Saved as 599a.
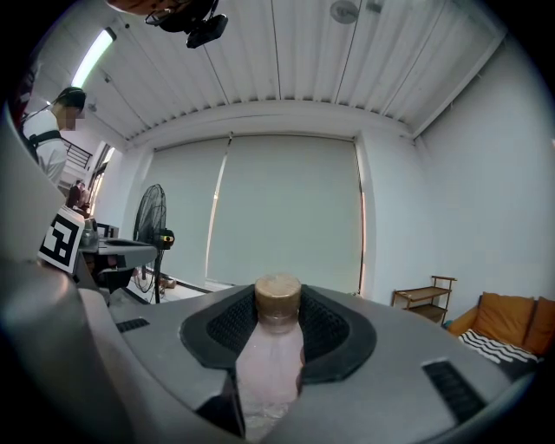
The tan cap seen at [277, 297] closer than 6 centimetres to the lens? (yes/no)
no
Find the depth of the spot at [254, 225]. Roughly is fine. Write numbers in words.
one hundred forty-three centimetres
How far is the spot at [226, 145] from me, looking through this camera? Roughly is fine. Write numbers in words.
one hundred sixty-eight centimetres
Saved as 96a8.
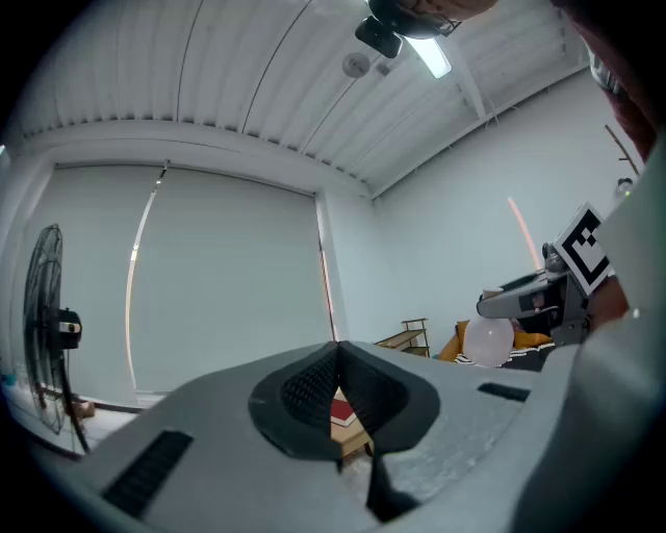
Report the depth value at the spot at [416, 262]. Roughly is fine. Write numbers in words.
two hundred two centimetres
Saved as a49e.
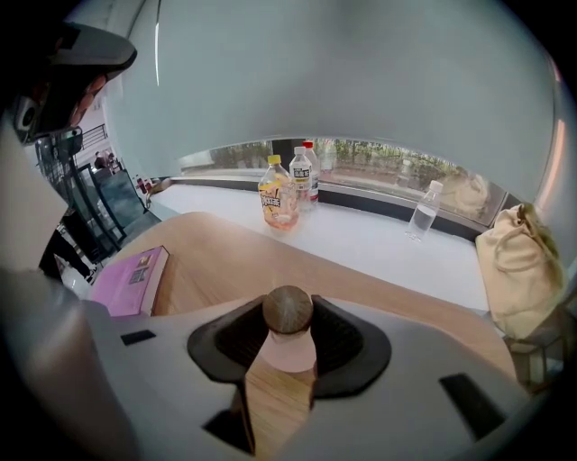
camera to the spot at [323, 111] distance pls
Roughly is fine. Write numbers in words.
twenty-six centimetres
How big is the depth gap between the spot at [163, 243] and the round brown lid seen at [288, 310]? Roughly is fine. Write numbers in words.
twenty centimetres
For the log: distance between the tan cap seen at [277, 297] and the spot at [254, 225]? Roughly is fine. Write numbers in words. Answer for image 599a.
one hundred thirty-six centimetres
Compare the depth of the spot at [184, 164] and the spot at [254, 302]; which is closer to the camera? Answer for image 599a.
the spot at [254, 302]
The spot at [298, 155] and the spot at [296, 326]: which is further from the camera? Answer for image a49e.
the spot at [298, 155]
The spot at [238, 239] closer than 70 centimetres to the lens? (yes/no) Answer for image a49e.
yes
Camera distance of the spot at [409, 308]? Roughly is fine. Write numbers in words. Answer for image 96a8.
two hundred four centimetres
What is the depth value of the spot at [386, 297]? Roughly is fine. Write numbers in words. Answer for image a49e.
sixteen centimetres
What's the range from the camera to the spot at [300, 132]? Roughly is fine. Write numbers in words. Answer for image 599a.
one hundred sixty-one centimetres
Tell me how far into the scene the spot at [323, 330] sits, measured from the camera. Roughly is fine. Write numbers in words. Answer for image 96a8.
one hundred fifty centimetres
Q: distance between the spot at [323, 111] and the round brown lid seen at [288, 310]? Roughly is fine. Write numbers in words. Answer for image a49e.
thirty-nine centimetres
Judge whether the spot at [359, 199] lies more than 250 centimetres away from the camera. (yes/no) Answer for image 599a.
no
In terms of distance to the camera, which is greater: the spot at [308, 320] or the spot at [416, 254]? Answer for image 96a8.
the spot at [416, 254]
